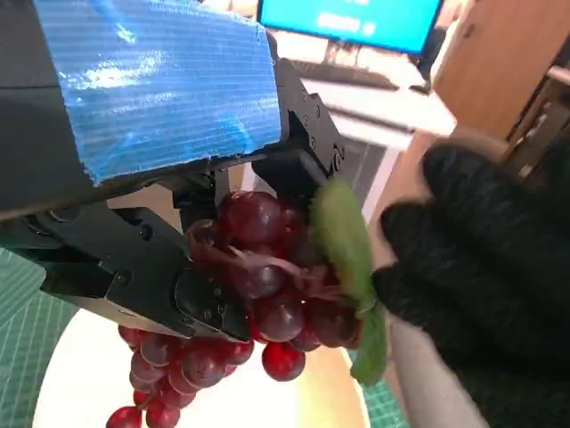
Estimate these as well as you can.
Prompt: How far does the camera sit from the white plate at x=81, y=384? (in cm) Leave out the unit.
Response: 25.9

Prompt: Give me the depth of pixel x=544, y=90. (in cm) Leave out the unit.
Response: 239.7

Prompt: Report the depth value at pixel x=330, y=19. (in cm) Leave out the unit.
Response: 111.2

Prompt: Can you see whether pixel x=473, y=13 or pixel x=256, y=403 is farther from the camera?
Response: pixel x=473, y=13

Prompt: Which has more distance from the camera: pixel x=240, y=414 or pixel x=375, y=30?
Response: pixel x=375, y=30

